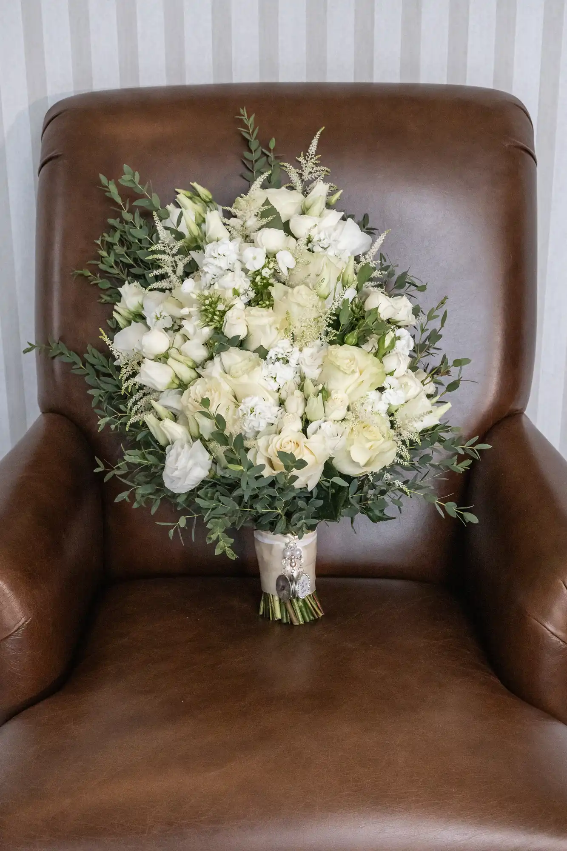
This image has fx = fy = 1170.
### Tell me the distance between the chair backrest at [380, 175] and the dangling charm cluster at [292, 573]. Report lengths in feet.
1.6 ft

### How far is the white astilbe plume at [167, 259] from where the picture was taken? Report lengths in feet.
4.0 ft

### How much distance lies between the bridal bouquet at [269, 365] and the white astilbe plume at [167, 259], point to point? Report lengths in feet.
0.6 ft

